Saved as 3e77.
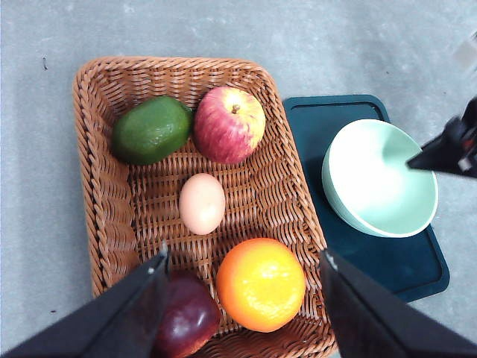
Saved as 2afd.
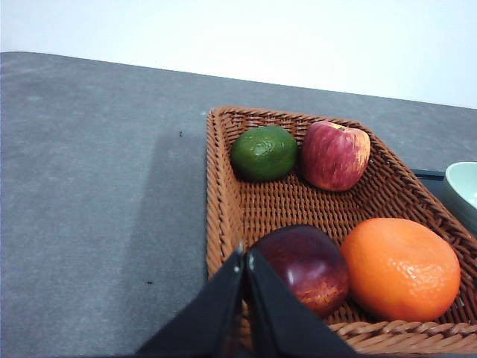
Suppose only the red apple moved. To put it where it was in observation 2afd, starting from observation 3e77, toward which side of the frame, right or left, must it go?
right
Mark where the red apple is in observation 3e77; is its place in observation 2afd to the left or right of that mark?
right
